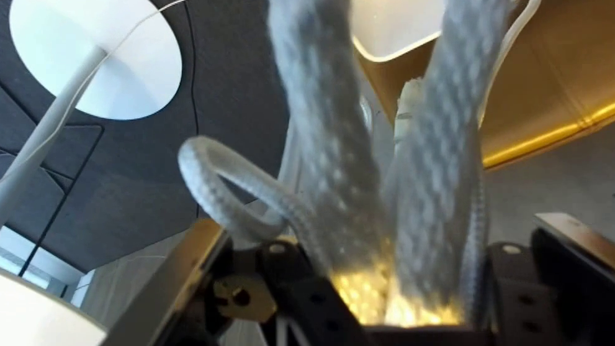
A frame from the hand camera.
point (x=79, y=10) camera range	1.418 m.
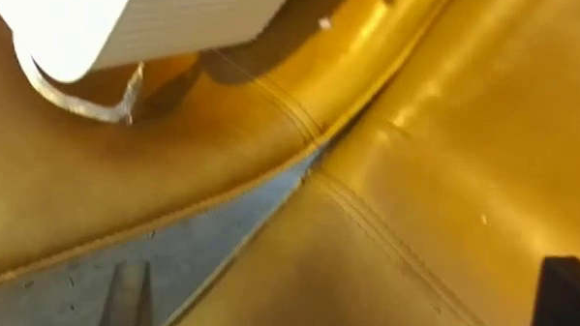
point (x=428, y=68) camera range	0.424 m.
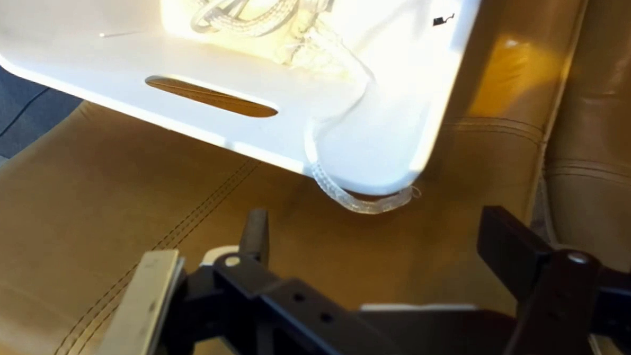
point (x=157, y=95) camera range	0.239 m.
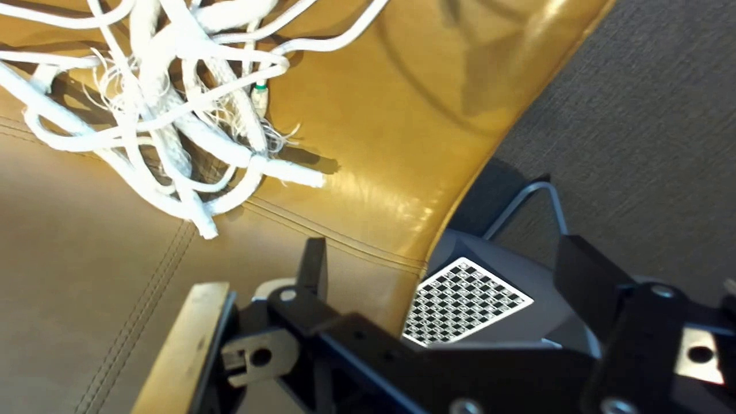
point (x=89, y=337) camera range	0.290 m.
